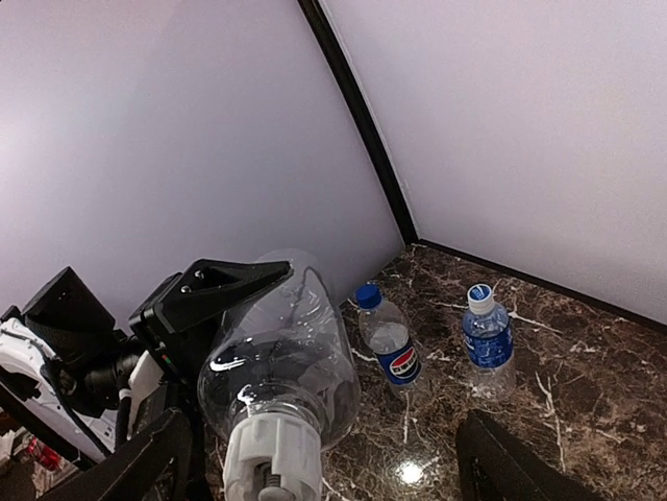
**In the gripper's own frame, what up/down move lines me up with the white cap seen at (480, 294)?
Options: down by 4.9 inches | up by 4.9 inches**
down by 4.9 inches

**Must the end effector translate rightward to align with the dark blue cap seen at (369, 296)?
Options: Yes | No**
Yes

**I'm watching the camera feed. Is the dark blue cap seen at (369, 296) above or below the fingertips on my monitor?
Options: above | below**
above

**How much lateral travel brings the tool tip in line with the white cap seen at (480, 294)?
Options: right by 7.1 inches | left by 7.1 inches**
right by 7.1 inches

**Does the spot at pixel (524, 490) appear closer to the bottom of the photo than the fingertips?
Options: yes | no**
yes

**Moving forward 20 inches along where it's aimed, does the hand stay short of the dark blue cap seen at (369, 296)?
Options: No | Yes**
No

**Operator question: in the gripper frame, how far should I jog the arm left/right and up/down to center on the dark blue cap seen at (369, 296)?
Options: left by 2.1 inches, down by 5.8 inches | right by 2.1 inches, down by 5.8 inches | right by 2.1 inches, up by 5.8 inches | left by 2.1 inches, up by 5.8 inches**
right by 2.1 inches, down by 5.8 inches

